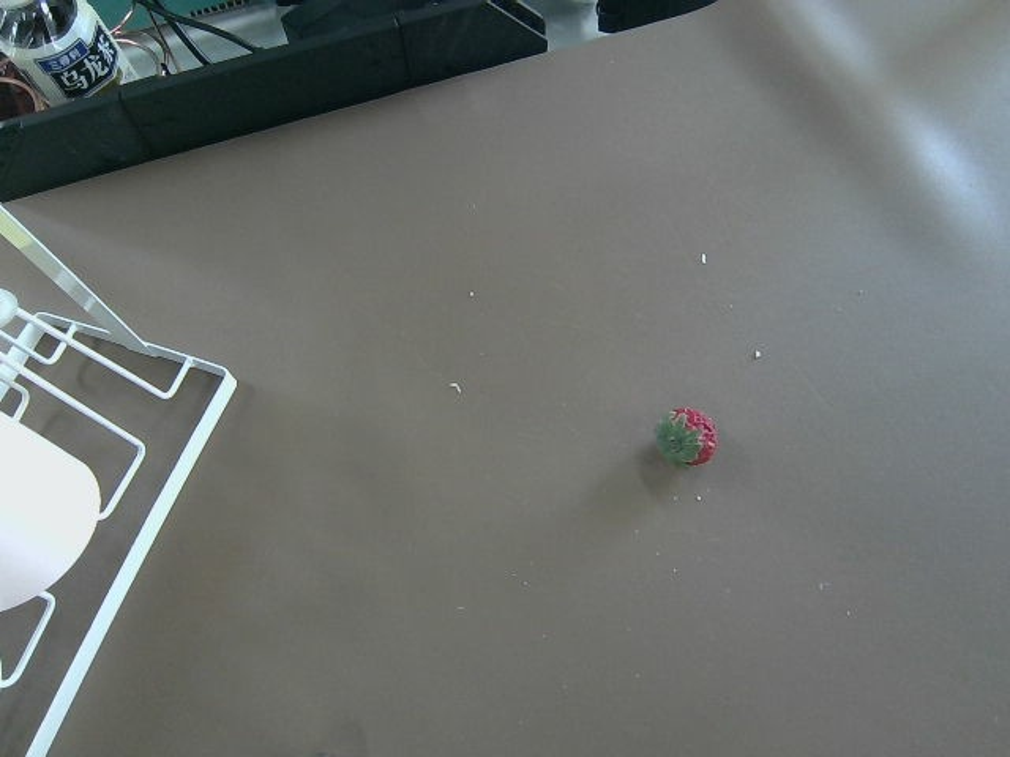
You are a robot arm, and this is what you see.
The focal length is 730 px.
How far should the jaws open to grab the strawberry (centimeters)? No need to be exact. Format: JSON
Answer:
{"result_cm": 3}
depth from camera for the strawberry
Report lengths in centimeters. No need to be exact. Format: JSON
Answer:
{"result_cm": 38}
